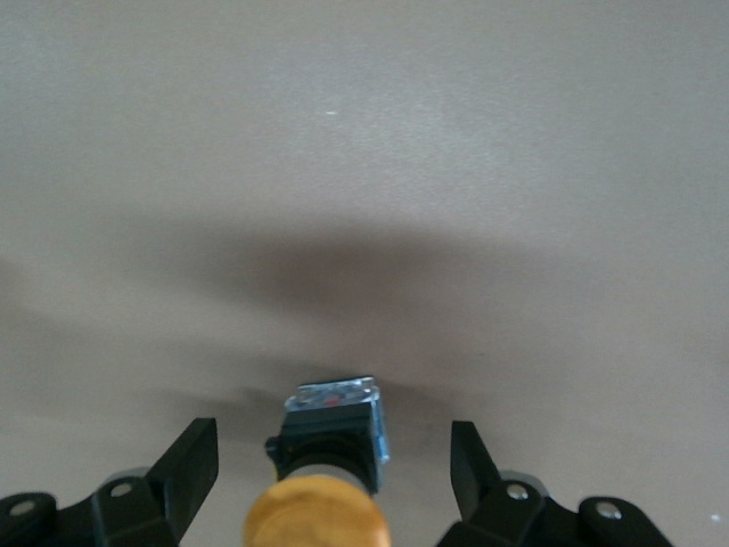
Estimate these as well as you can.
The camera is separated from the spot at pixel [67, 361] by 19 cm.
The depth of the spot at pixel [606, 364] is 18 cm.
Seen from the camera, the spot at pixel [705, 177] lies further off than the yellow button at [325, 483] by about 6 cm.
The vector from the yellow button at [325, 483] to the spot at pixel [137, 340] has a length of 11 cm.
